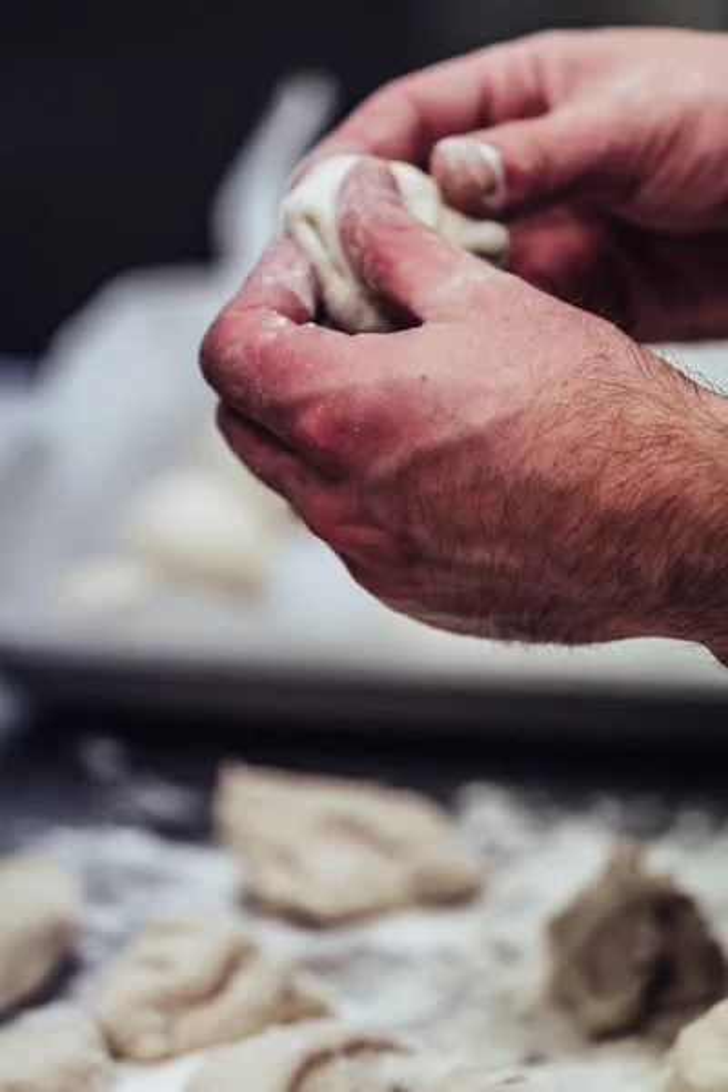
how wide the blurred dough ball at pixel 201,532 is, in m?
I'd estimate 0.055 metres.
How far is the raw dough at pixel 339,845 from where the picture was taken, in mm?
726 millimetres from the camera.
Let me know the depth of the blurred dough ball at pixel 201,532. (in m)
It's about 0.874 metres away.
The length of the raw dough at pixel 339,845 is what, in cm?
About 8.4 centimetres, I think.
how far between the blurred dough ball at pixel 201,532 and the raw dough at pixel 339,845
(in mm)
They're about 185 millimetres apart.
